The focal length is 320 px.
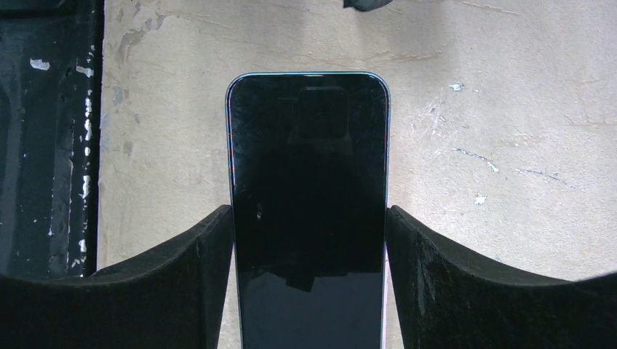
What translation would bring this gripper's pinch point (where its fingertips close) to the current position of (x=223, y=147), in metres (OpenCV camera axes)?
(-0.055, -0.035, 0.044)

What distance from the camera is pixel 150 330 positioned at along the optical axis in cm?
7.0

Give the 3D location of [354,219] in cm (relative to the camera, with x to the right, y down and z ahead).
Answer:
(1.8, 1.8, 14.3)

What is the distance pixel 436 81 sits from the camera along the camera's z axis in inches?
7.71

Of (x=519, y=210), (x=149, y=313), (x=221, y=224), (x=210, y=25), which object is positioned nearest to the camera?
(x=149, y=313)

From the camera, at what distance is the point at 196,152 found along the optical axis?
19.4cm

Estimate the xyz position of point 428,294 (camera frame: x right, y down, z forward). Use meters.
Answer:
(0.034, 0.034, 0.094)

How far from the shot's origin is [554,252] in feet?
0.592

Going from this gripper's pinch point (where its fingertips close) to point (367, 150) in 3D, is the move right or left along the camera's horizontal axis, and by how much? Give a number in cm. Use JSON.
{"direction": "right", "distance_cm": 2.5}

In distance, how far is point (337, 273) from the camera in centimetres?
14.8

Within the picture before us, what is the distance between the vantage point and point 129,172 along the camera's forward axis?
19.4 centimetres

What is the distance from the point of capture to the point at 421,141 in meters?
0.191

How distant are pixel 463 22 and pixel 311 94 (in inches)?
5.31

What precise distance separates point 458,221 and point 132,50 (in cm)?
23.1

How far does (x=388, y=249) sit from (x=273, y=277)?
0.055 meters

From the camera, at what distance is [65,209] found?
18.9 cm

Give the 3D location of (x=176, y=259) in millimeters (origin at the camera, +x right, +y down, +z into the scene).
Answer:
(-37, 21, 84)

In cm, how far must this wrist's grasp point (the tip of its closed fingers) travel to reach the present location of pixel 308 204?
0.9

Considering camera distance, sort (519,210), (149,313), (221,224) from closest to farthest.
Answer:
(149,313), (221,224), (519,210)

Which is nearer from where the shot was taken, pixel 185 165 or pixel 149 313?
pixel 149 313

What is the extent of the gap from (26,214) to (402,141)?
9.07 inches

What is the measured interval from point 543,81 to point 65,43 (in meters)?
0.306

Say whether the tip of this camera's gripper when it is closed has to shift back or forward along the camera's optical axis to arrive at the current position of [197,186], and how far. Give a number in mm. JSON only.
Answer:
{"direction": "forward", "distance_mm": 42}

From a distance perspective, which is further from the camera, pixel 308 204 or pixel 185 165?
pixel 185 165

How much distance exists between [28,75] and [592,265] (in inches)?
14.24

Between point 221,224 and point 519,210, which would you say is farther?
point 519,210

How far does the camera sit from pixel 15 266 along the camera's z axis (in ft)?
0.600
